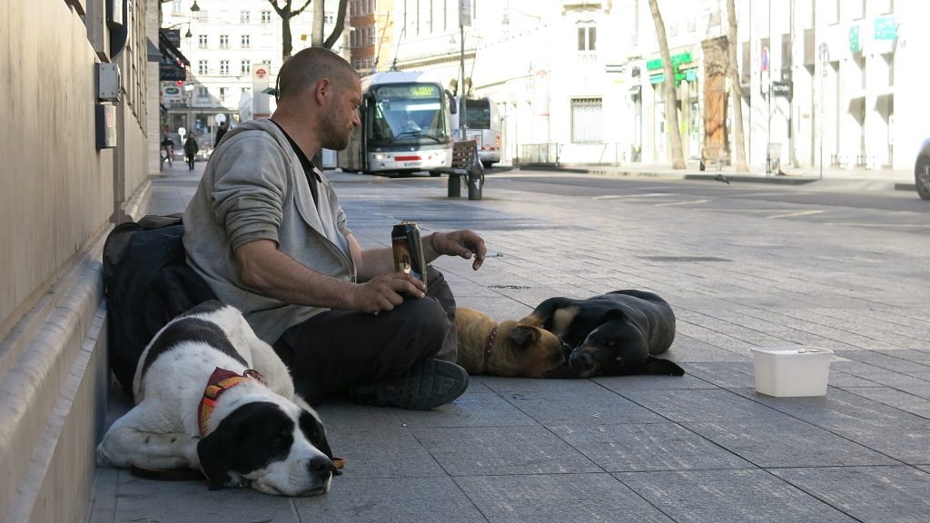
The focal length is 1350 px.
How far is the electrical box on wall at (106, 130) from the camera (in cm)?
703.1
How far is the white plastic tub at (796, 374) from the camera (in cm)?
595.7
